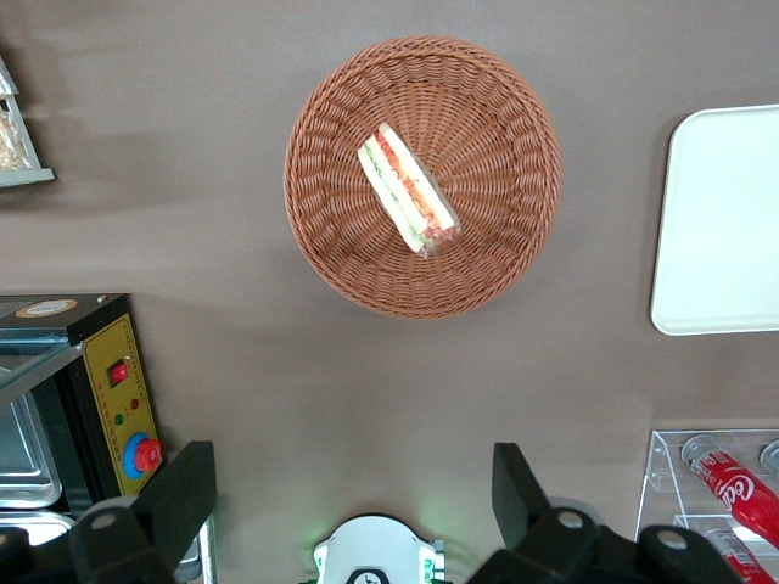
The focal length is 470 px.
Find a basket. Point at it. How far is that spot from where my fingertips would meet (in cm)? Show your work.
Where the fingertips would meet: at (357, 449), depth ≈ 16.3 cm
Basket: at (499, 250), depth ≈ 54.7 cm
Forward = object depth − fingertip depth = 54.7 − 16.3 = 38.4 cm
Right of the fingertips ≈ 13.6 cm
Down from the fingertips ≈ -10.8 cm
Distance = √(forward² + right² + down²) = √(38.4² + 13.6² + (-10.8)²) = 42.1 cm
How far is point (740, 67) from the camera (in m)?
0.497
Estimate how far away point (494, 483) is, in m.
0.144
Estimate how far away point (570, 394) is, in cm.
63.4
